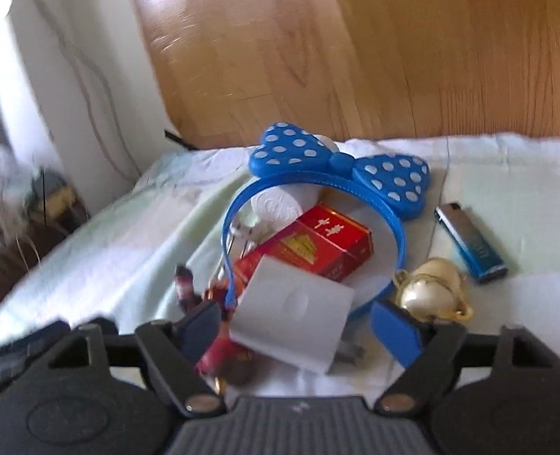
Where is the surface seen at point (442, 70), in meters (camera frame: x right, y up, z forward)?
(0.171, 0.169, 0.291)

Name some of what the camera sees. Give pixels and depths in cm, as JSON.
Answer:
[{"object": "white charger", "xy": [295, 323], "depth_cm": 15.2}, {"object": "blue headband", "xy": [337, 172], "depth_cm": 25.0}]

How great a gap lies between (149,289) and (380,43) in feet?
1.097

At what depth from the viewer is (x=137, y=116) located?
0.593 meters

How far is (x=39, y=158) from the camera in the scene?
62.2cm

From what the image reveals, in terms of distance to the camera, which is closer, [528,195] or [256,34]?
[528,195]

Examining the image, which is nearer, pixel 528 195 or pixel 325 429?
pixel 325 429

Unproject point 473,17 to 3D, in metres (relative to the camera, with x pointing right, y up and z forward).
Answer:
(0.188, 0.211, 0.235)

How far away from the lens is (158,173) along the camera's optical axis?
0.578 m

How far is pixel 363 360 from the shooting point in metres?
0.154

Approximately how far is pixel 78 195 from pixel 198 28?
0.436 metres

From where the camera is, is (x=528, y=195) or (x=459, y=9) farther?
(x=459, y=9)

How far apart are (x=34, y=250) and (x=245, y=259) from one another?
1.932 feet

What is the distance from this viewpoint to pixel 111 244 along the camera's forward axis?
0.399m

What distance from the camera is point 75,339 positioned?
74 mm

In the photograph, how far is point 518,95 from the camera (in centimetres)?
26.3

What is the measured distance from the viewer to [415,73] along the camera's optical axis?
1.013ft

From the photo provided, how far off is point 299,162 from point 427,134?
7.71 inches
